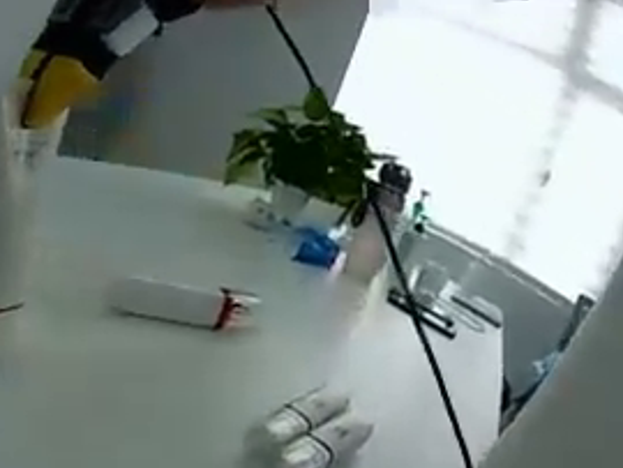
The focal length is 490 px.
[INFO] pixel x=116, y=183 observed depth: 104.9 centimeters.
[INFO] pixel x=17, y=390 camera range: 25.7 centimeters.
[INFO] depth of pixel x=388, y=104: 261.6 centimeters.
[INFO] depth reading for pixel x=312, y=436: 31.3 centimeters.
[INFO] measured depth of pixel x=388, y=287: 115.0 centimeters.
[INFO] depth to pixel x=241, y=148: 123.2 centimeters.
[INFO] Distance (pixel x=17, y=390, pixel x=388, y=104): 257.4 centimeters.
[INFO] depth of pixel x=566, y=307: 219.0 centimeters.
